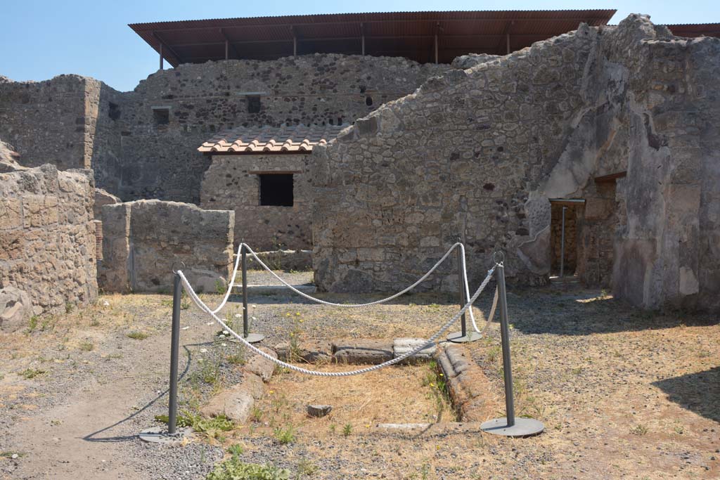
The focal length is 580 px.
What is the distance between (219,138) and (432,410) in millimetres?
13028

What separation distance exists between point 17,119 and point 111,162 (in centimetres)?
268

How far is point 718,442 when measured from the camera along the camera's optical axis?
3545mm

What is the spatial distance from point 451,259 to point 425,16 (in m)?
10.2

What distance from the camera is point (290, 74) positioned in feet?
56.3

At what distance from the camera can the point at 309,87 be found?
17.1 meters

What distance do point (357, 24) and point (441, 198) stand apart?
1012cm

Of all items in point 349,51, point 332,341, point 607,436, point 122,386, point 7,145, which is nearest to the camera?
point 607,436

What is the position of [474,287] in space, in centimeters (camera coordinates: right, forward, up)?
(186, 943, -77)

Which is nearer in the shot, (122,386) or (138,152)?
(122,386)

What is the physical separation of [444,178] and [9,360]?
650 cm

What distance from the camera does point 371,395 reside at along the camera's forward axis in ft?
17.5

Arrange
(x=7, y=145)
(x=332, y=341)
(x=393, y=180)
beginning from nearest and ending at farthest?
(x=332, y=341) < (x=393, y=180) < (x=7, y=145)

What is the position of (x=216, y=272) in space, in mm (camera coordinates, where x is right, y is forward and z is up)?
(-2396, 9672, -539)

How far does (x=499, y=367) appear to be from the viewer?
5.21 meters

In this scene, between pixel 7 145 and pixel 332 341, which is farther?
pixel 7 145

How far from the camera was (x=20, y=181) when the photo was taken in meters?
6.38

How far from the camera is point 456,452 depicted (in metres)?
3.56

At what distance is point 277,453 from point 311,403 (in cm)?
153

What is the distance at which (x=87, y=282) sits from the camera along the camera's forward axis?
7.71m

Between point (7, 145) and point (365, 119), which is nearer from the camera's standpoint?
point (365, 119)

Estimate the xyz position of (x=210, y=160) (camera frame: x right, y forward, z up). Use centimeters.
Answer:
(-448, 1742, 238)

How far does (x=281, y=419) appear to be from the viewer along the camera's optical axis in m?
4.57
